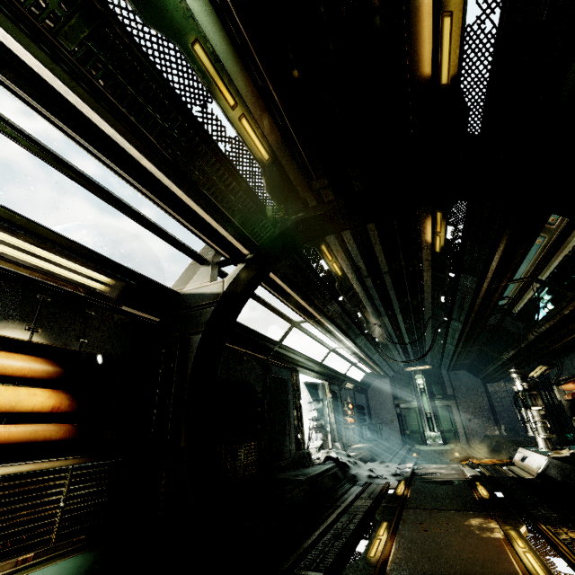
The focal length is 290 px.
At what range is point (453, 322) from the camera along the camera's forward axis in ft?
30.9

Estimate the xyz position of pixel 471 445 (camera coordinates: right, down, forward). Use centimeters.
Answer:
(1027, 882, 1608)

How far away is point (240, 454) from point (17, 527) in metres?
3.88

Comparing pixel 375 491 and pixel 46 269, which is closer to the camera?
pixel 46 269

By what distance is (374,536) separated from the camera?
4109mm

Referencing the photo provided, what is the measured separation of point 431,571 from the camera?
10.5ft

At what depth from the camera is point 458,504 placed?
18.2 feet

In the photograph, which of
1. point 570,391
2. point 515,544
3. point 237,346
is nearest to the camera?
point 515,544

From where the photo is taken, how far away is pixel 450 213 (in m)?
4.80

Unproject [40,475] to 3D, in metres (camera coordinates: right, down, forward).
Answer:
(-2.62, 2.00, 3.06)

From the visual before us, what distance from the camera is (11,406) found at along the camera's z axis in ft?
9.55

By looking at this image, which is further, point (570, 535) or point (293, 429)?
point (293, 429)

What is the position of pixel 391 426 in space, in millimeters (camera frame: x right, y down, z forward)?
(6644, 8887, 18406)

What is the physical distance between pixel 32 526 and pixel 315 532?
12.2 feet

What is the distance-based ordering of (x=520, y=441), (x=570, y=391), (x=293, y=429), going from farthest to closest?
(x=520, y=441) → (x=570, y=391) → (x=293, y=429)

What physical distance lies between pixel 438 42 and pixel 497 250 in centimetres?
352

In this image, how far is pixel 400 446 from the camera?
1781cm

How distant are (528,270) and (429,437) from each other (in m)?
13.4

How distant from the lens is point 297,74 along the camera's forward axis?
2.76 meters

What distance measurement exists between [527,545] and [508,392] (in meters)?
16.4

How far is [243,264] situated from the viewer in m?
4.43

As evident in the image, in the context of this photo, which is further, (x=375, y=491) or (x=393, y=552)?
(x=375, y=491)

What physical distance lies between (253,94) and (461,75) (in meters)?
2.10
